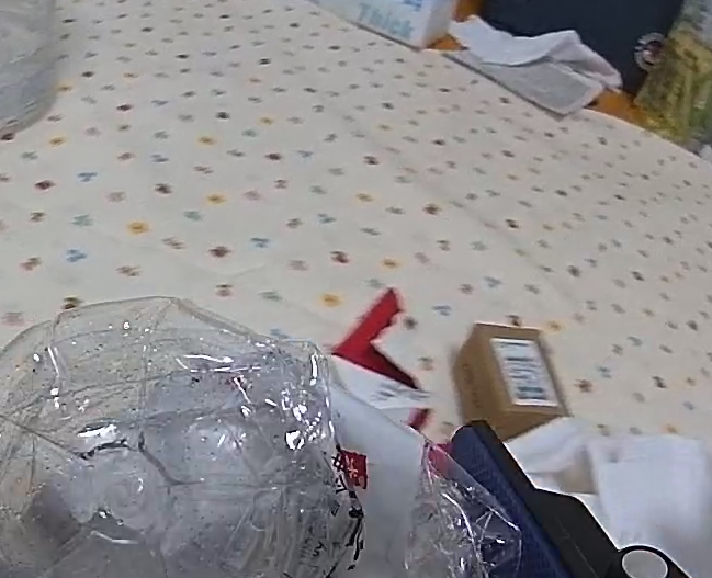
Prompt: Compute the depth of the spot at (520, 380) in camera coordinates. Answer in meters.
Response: about 0.25 meters

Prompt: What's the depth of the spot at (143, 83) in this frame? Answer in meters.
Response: about 0.38 meters

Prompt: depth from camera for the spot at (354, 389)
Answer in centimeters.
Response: about 25 centimeters

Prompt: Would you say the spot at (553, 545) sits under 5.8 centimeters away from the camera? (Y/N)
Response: N

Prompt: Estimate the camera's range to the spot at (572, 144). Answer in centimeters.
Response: about 50 centimeters

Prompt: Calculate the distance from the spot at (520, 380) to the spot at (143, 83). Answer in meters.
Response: about 0.28 meters

